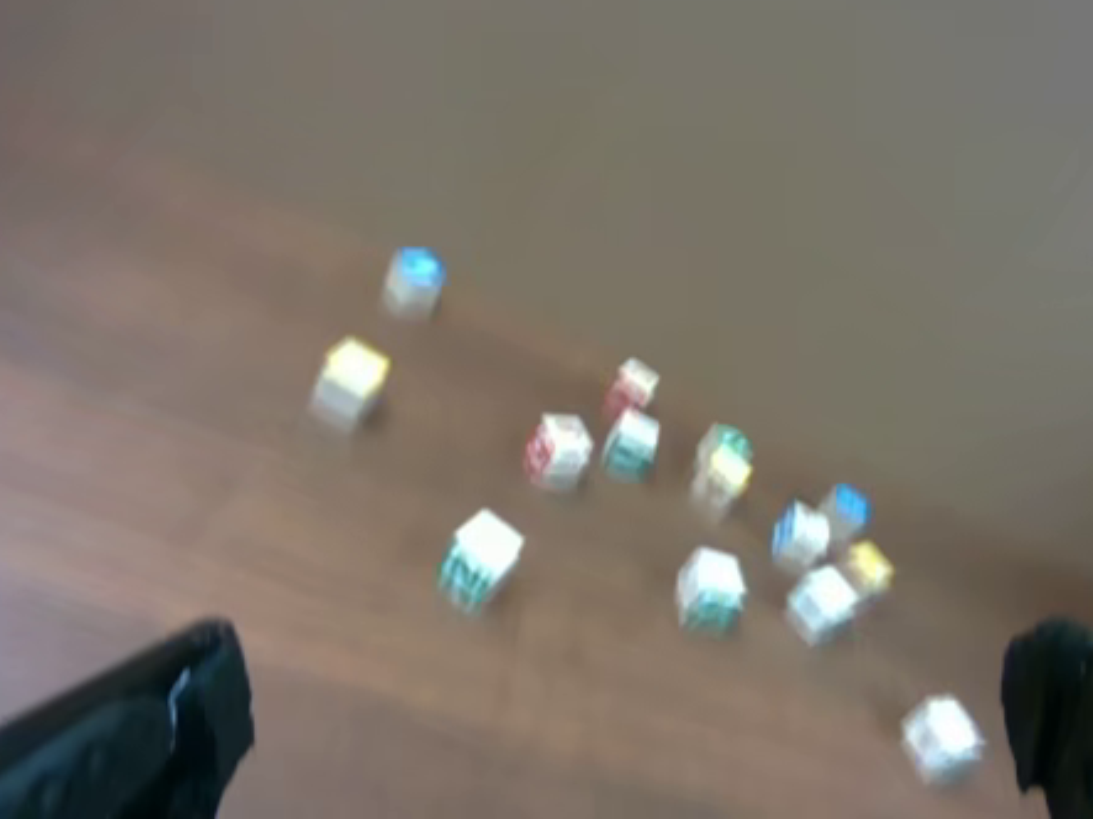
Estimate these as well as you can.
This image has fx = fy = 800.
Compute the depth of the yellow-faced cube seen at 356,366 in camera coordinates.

47.4 cm.

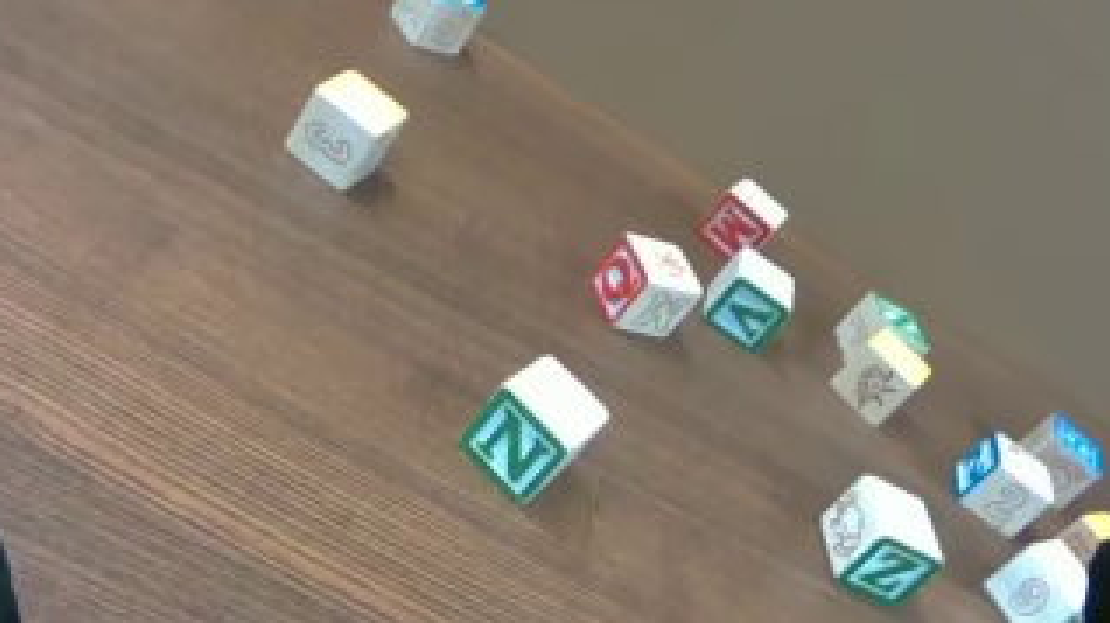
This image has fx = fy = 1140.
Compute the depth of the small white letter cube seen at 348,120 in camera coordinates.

42.1 cm.

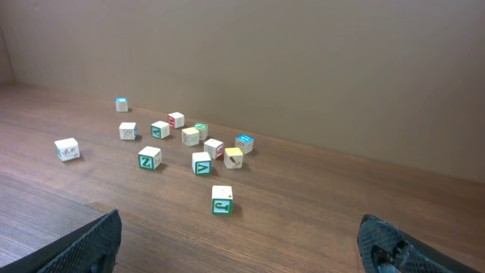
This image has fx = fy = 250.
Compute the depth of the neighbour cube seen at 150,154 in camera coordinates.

44.2 cm.

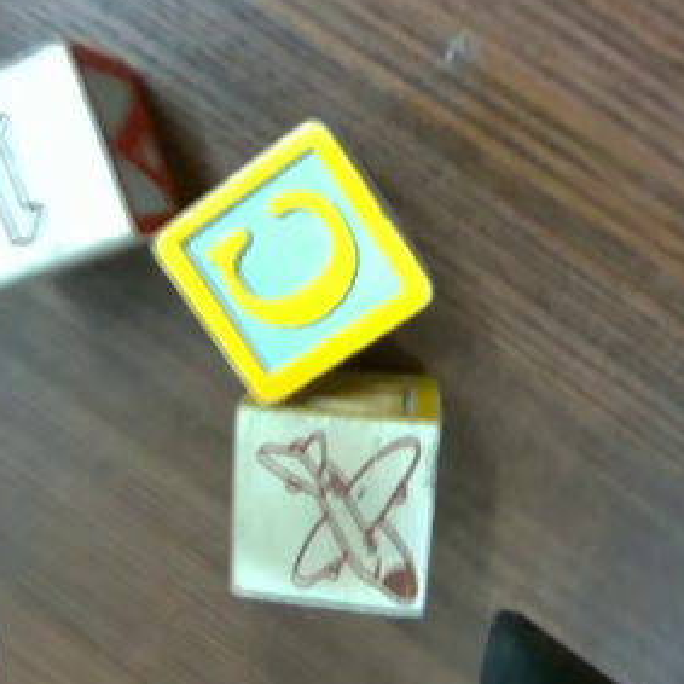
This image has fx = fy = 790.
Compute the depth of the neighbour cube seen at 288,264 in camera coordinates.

10.8 cm.

